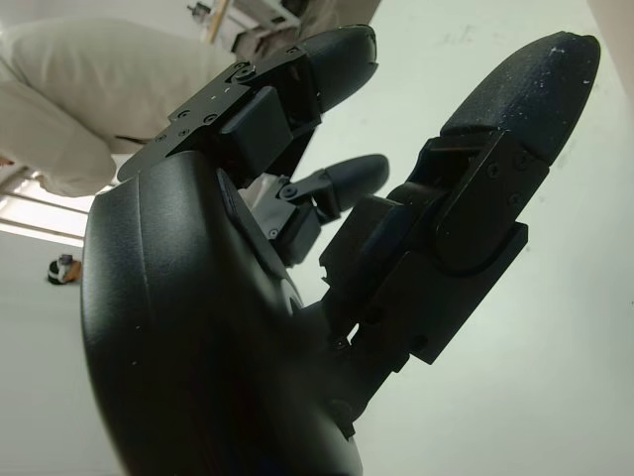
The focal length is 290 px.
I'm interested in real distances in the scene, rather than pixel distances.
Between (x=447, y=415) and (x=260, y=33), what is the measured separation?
119.96 inches

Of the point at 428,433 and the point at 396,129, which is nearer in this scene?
the point at 428,433

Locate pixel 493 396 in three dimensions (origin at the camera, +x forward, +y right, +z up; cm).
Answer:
(21.3, 13.5, -12.1)

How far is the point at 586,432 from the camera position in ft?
0.549

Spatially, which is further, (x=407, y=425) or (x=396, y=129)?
(x=396, y=129)

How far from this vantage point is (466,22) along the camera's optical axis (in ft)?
0.982

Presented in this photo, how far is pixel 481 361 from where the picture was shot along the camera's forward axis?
225mm

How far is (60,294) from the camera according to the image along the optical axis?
2145mm

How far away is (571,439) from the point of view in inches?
6.79

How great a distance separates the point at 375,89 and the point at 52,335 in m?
2.474

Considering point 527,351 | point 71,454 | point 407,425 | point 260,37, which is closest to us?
point 527,351

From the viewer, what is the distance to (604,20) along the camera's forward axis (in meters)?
0.168

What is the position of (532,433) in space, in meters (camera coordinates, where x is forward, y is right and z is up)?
(0.190, 0.147, -0.134)

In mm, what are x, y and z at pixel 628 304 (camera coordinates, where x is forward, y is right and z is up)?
(166, 187, -44)

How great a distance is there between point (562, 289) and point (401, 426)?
176 millimetres

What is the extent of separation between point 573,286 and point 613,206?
5.6 centimetres

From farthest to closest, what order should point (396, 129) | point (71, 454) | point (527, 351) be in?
point (71, 454) → point (396, 129) → point (527, 351)

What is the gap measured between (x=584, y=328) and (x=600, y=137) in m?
0.127

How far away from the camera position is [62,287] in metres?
2.198

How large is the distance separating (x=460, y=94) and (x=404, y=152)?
7.5 centimetres

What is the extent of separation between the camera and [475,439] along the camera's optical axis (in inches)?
8.49

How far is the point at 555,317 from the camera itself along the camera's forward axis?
0.640 feet

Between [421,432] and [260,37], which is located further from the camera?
[260,37]
